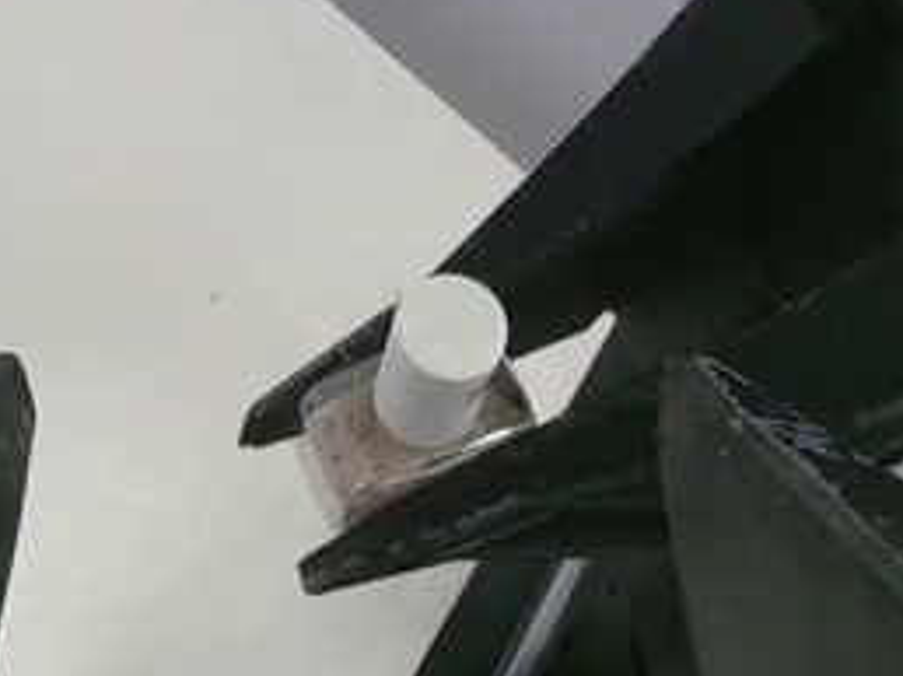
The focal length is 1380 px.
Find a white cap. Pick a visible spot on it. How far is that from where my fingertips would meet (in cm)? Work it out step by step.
Where the fingertips would meet: at (341, 383), depth ~ 14.9 cm
White cap: at (446, 334), depth ~ 19.0 cm
Forward = object depth - fingertip depth = 19.0 - 14.9 = 4.1 cm
Right of the fingertips ~ 1.4 cm
Down from the fingertips ~ -0.2 cm
Total distance = sqrt(forward**2 + right**2 + down**2) = sqrt(4.1**2 + 1.4**2 + (-0.2)**2) = 4.3 cm
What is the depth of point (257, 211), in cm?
71.6
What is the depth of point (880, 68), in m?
0.20
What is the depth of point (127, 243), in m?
0.67
